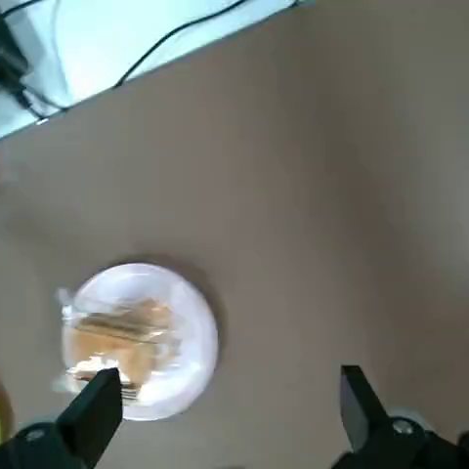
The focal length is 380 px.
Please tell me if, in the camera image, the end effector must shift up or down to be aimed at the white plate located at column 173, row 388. Down.
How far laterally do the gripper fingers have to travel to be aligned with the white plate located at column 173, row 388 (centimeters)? 8.8 cm left.
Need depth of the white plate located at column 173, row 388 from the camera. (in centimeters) Around 44.2 cm.
